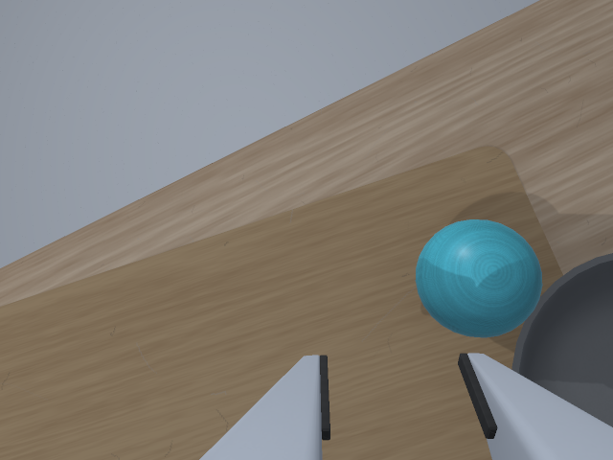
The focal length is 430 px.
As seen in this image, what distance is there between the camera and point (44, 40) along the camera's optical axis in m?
1.11

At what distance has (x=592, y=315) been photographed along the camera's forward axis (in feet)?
0.68

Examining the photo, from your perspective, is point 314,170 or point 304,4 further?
point 304,4

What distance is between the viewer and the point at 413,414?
214mm

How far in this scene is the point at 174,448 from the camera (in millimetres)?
224

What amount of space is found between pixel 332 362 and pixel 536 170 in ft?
0.50

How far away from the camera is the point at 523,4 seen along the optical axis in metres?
0.97

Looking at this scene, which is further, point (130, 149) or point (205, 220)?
point (130, 149)

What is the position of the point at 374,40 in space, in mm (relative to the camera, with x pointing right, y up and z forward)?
(160, 441, 999)

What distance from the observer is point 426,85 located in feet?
0.82

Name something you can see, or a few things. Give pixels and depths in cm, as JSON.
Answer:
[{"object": "ball", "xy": [479, 278], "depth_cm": 17.2}]

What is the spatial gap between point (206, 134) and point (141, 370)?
835 mm

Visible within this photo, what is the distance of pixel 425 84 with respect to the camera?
0.823 ft

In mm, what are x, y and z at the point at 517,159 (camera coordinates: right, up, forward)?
(116, 39, 235)

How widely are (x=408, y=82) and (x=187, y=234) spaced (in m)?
0.16

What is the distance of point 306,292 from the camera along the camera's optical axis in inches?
9.15

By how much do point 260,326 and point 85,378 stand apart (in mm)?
102

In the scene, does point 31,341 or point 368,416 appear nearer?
point 368,416
